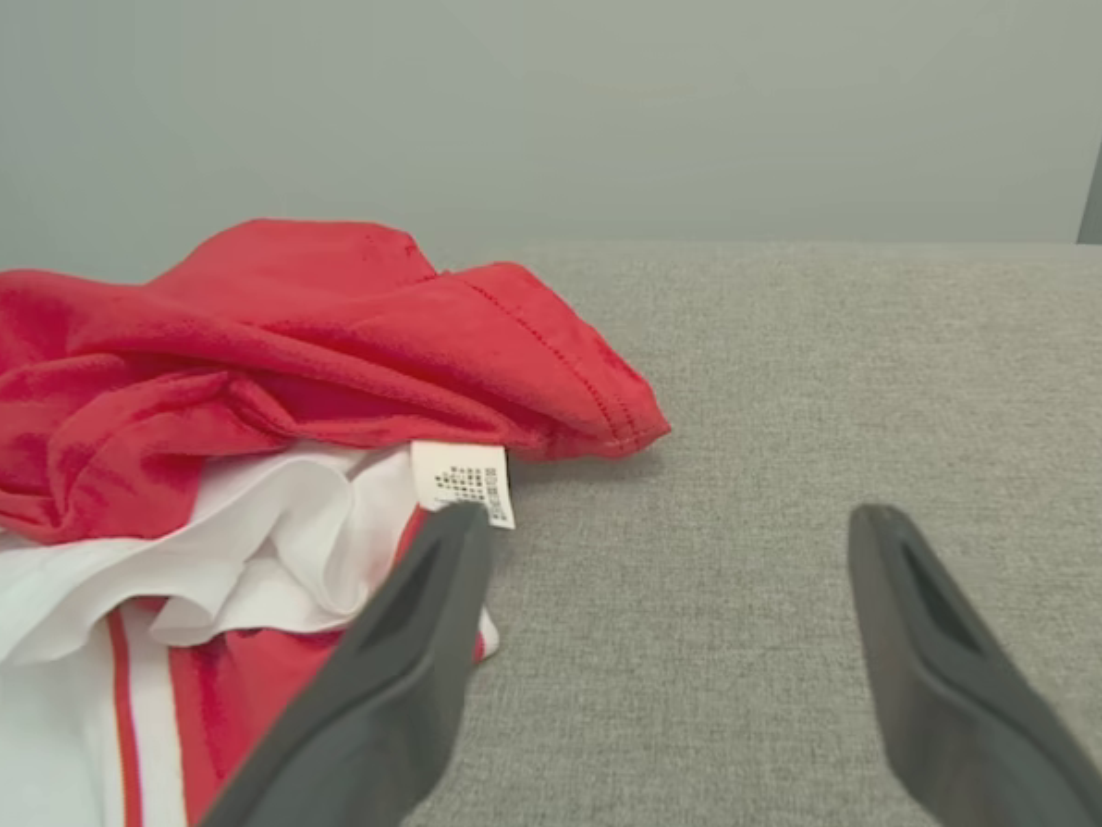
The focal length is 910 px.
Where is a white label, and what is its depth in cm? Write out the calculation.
Location: (457, 469)
Opposite edges: (414, 481), (508, 488)
Size in pixels = √((508 − 414)² + (488 − 481)²) = 94 px
Physical size ≈ 2.5 cm
Depth = focal length × physical size / size in pixels = 910 × 2.5 / 94 = 24.2 cm
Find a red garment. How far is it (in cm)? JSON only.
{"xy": [78, 385], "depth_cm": 23.2}
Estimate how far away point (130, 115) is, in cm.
71.4
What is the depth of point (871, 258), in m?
0.424
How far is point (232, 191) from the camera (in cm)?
74.6
